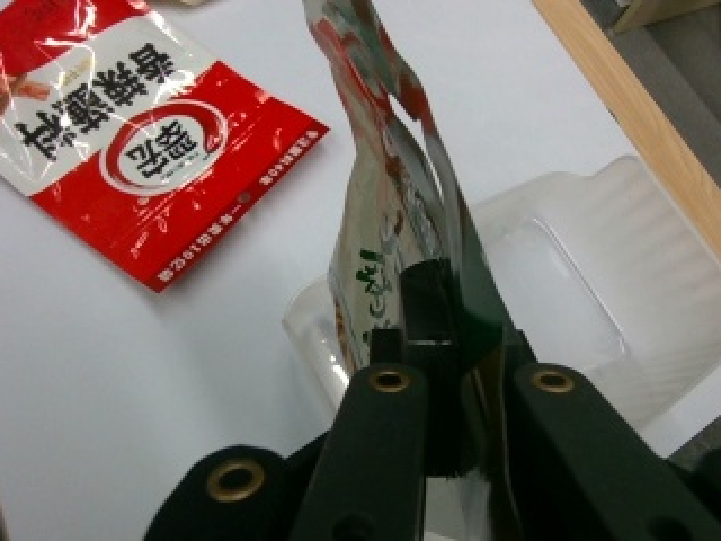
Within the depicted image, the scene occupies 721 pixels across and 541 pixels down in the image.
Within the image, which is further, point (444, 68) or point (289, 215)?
point (444, 68)

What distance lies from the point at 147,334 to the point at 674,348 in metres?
0.320

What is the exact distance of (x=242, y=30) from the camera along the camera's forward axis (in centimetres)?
37.7

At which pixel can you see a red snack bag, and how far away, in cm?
[113, 125], 32.5 cm

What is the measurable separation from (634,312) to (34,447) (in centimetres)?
36.3

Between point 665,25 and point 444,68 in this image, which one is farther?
point 665,25

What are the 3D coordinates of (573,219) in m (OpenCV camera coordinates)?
(0.153, -0.036, 0.340)

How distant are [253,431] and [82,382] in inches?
3.65

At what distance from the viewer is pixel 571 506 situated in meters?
0.052

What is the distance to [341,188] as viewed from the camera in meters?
0.342

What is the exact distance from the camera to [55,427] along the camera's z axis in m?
0.259

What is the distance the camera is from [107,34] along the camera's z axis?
0.337m

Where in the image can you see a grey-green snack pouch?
[395, 192]

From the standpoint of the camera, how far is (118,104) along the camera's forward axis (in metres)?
0.329

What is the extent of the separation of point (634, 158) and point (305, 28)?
0.265 meters

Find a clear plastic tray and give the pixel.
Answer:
(609, 294)

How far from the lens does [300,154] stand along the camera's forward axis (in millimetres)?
328

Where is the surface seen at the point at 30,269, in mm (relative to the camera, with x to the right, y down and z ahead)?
(-183, -1, 285)

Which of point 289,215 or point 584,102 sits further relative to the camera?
point 584,102

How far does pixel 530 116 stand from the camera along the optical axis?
0.401 m
